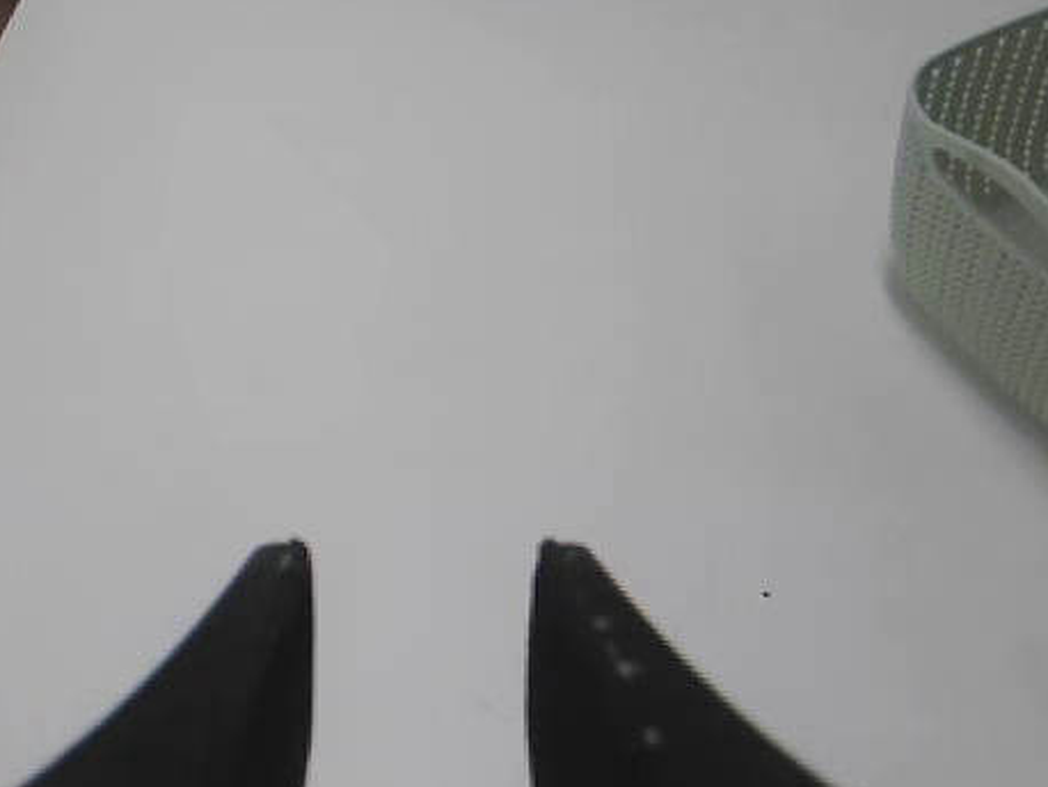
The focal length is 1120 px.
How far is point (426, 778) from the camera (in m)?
0.338
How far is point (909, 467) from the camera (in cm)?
39.3
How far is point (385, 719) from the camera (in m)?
0.351
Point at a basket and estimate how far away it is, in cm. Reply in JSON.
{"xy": [1012, 245], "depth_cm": 36.1}
